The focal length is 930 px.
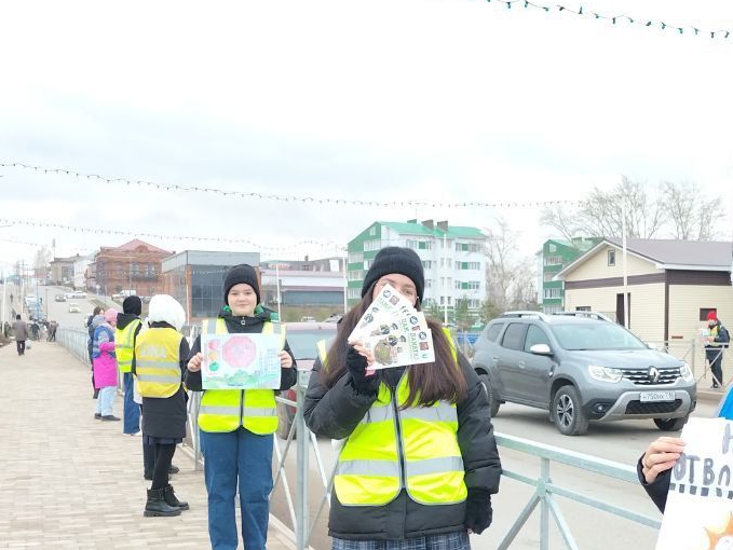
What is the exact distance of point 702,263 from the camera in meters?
32.7

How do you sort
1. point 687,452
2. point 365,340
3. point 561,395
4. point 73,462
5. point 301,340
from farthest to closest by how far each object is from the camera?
point 301,340 → point 561,395 → point 73,462 → point 365,340 → point 687,452

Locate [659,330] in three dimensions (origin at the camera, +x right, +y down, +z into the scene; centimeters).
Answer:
(1038, 197, 3244)

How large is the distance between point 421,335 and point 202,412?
2649 millimetres

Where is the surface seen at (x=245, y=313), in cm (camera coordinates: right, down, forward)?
(-68, 22, 533)

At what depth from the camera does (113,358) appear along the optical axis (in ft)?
46.5

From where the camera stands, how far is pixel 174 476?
918 centimetres

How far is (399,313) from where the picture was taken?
295 centimetres

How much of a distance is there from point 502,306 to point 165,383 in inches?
2339

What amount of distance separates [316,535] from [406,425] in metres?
4.63

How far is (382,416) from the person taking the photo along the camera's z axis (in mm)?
3011

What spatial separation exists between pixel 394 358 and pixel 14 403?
16.1m

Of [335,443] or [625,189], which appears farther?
[625,189]

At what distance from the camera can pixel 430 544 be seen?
3052mm

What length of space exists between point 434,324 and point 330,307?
65839mm

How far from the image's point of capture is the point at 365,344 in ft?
9.51

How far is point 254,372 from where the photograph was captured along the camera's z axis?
518cm

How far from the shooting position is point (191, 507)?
779cm

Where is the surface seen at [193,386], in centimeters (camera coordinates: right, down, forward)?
(-99, 65, 541)

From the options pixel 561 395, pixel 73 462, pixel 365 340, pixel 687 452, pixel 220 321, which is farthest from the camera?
pixel 561 395

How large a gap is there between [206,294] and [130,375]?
1794 centimetres

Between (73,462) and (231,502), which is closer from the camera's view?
(231,502)

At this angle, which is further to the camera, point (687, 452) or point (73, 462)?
point (73, 462)
